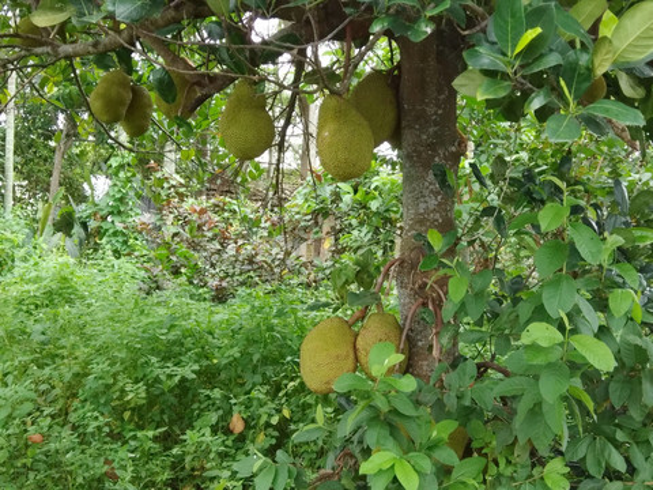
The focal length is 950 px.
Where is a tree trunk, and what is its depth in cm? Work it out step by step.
Location: (419, 177)
Edge pixels: (416, 376), (438, 30)
Size in the image = sqrt((438 - 416)**2 + (376 - 30)**2) = 347 px
True size ~ 144.5 cm
Distance = focal length * true size / size in the image = 950 * 144.5 / 347 = 395.6 cm
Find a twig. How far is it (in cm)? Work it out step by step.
Location: (410, 321)
Edge pixels: (399, 350), (419, 298)
Size in the image = sqrt((419 - 399)**2 + (350 - 298)**2) = 56 px
True size ~ 22.0 cm
Distance = focal length * true size / size in the image = 950 * 22.0 / 56 = 373.2 cm
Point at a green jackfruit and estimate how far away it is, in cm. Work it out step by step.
Location: (343, 139)
Edge pixels: (332, 95), (353, 177)
Size in the image = sqrt((353 - 332)**2 + (177 - 95)**2) = 85 px
True size ~ 33.6 cm
Distance = focal length * true size / size in the image = 950 * 33.6 / 85 = 375.5 cm
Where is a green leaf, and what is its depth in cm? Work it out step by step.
Location: (615, 112)
Edge pixels: (587, 106), (645, 121)
Size in the image = sqrt((645 - 587)**2 + (121 - 106)**2) = 60 px
True size ~ 16.5 cm
Distance = focal length * true size / size in the image = 950 * 16.5 / 60 = 261.2 cm
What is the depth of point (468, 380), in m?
3.27
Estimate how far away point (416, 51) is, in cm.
390.5
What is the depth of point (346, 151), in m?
3.77
